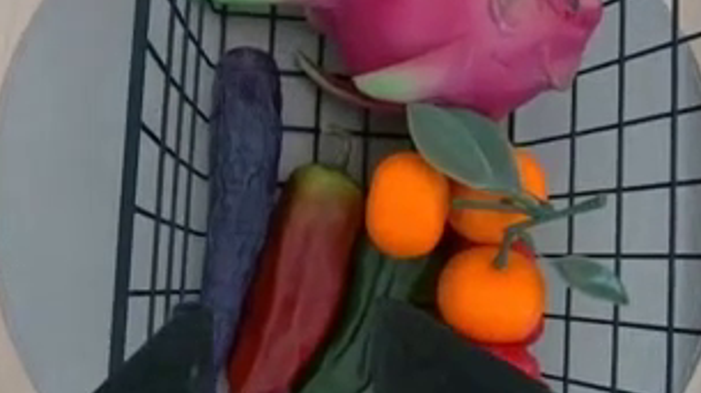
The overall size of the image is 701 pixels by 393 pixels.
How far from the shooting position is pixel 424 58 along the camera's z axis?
0.312 m

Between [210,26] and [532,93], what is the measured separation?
0.526ft

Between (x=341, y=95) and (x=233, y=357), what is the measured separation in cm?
13.5

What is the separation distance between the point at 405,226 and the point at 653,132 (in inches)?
7.01

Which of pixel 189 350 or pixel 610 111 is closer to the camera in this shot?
pixel 189 350

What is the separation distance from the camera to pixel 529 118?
16.21 inches

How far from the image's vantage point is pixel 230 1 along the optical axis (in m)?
0.359

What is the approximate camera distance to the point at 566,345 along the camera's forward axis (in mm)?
390

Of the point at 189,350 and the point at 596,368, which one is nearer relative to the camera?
the point at 189,350

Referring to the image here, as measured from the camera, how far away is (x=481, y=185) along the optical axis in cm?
30.4

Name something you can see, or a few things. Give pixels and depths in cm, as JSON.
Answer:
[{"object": "dark eggplant", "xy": [237, 187], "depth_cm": 33.8}, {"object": "red pepper", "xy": [295, 279], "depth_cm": 34.0}, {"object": "pink radish", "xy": [444, 5], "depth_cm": 30.9}]

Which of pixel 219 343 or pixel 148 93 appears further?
pixel 148 93

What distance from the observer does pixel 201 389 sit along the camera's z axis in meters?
0.080

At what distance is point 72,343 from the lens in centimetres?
34.8

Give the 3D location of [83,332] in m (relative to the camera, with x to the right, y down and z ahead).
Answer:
(-0.130, 0.067, 0.350)

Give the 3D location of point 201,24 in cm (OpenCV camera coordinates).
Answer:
(-7.5, -8.6, 37.1)

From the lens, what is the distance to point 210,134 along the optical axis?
1.167 feet

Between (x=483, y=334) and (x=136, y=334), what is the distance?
0.162 meters
